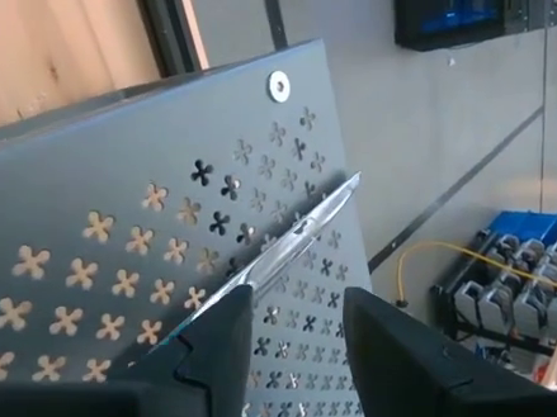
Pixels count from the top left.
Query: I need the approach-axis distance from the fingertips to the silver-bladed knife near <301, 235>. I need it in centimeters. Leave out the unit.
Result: 3.7
